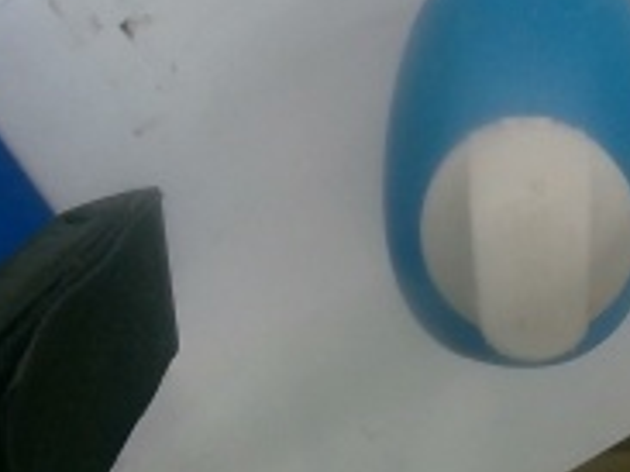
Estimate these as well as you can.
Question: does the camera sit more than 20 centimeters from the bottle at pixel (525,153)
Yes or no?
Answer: No

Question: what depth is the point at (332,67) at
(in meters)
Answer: 0.297 meters

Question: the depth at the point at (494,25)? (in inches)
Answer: 4.9 inches

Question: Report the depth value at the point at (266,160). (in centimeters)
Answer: 31.2 centimeters

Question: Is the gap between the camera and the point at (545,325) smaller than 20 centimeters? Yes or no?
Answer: Yes

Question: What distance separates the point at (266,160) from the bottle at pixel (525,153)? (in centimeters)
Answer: 21.5 centimeters

